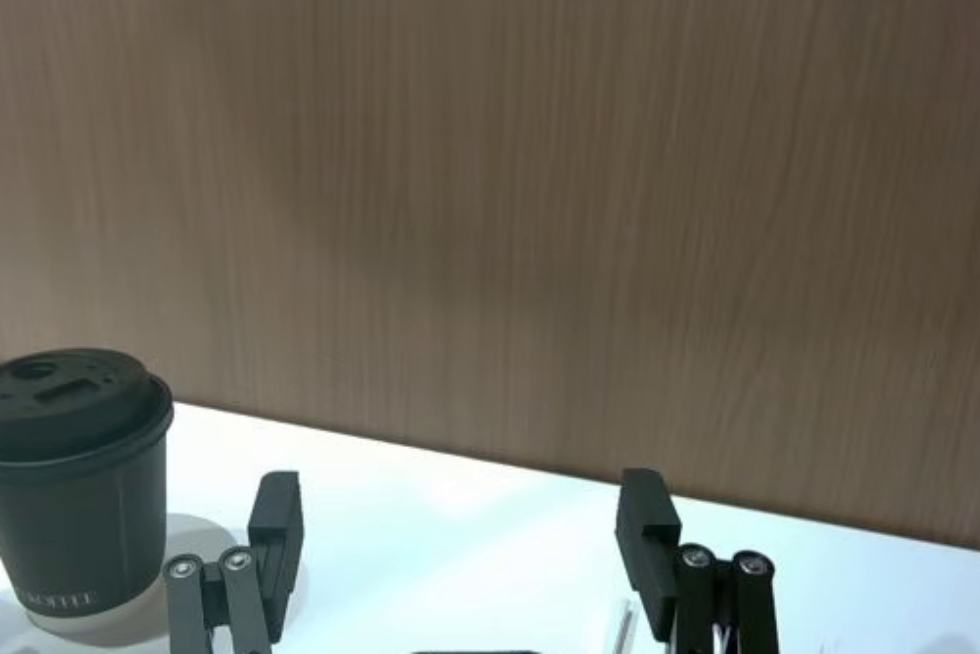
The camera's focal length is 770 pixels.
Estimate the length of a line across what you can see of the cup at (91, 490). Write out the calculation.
Physical size ≈ 12.4 cm
Edges: (25, 356), (147, 601)
Apparent size = sqrt((147 - 25)^2 + (601 - 356)^2) = 274 px
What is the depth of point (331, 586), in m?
0.37
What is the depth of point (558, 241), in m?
0.41
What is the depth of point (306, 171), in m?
0.44
